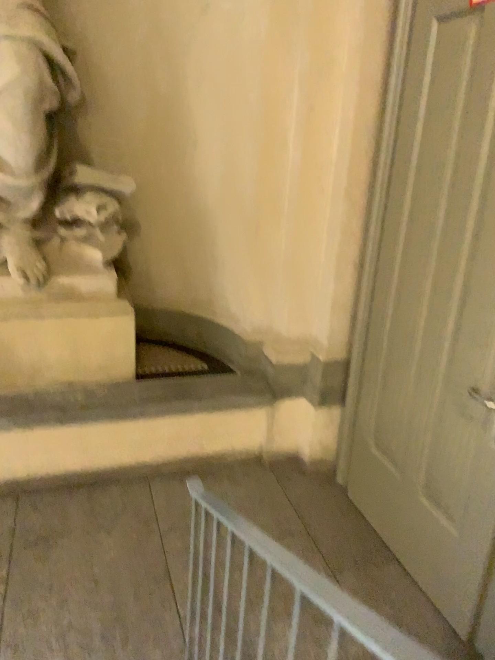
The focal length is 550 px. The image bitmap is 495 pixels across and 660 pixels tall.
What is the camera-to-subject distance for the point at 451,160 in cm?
219

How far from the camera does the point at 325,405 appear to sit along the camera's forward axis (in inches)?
131

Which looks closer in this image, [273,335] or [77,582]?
[77,582]

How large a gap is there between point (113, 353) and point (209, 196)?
1.19m

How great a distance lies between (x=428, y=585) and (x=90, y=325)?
2.15 meters

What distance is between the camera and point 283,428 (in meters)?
3.44

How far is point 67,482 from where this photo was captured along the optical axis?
10.2 feet

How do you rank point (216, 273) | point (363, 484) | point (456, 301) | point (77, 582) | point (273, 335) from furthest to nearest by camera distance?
point (216, 273)
point (273, 335)
point (363, 484)
point (77, 582)
point (456, 301)

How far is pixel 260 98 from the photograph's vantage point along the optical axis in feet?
10.1

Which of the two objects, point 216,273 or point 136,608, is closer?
point 136,608

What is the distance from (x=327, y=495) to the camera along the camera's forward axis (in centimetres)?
321

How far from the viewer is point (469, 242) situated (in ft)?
6.90

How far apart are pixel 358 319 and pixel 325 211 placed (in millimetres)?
631

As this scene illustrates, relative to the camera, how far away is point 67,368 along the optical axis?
314 centimetres

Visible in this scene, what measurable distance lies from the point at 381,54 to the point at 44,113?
1.71 m

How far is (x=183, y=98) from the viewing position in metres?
3.50

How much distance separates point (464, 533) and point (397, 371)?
768 millimetres

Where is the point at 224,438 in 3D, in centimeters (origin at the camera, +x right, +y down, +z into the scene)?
(-15, 67, 337)

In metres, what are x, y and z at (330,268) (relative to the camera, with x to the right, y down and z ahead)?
(0.46, -0.34, 3.10)

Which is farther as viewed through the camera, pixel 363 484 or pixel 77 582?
pixel 363 484

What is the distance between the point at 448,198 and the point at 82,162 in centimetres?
252

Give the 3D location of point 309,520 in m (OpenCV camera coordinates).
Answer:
(0.33, 1.04, 2.95)

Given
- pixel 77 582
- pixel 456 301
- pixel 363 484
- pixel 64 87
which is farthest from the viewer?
pixel 363 484
